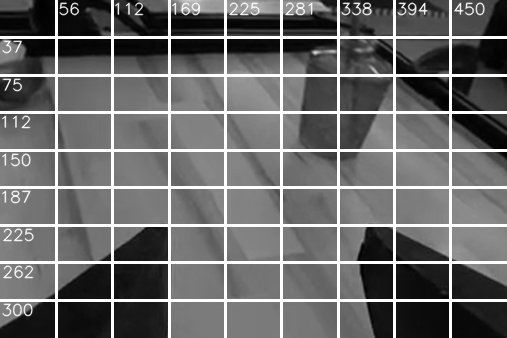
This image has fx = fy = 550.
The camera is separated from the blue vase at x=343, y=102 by 0.430 m.
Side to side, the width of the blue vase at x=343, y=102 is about 0.063 m.
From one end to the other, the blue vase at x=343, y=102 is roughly 0.104 m.
